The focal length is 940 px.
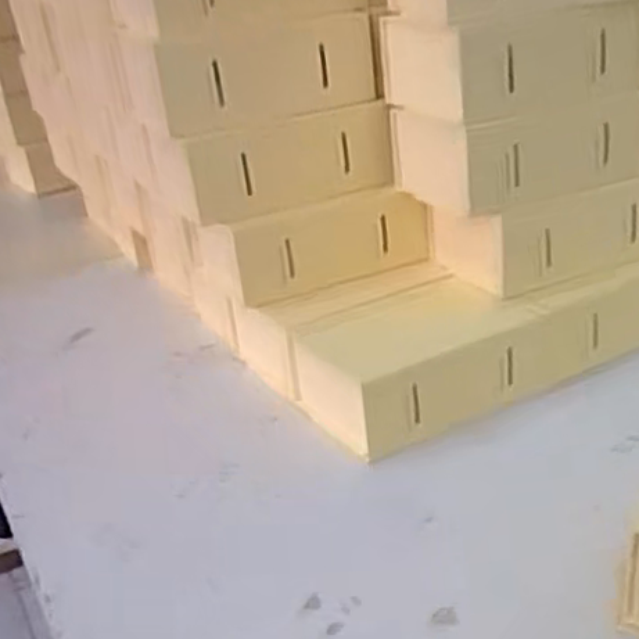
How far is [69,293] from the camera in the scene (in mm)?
928

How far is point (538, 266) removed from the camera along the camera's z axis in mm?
682

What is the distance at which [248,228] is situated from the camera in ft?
2.317

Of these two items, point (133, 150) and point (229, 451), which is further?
point (133, 150)

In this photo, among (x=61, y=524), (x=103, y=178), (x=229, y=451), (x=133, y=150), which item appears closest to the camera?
(x=61, y=524)

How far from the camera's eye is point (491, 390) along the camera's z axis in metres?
0.651

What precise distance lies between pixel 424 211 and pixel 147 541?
317mm

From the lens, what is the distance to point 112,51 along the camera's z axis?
0.796 m

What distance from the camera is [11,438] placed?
68.7 cm

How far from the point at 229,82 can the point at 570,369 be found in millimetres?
315

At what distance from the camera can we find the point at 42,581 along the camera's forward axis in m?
0.538

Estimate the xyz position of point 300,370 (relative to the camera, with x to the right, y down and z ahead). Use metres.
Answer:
(-0.012, 0.038, 0.674)

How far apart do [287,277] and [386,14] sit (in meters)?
0.202

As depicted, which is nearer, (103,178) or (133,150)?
(133,150)

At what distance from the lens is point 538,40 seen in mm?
651

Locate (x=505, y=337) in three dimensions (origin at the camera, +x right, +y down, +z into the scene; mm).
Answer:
(129, 13, 640)

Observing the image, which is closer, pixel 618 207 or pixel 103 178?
pixel 618 207

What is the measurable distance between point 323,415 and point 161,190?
0.219 meters

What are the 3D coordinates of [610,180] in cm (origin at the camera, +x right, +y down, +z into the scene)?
(22.0, -10.3, 70.6)

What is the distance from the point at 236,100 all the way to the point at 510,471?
325mm

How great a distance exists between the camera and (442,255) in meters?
0.718

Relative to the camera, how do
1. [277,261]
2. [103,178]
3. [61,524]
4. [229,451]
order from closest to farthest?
[61,524] < [229,451] < [277,261] < [103,178]

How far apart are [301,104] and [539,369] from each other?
0.846 feet
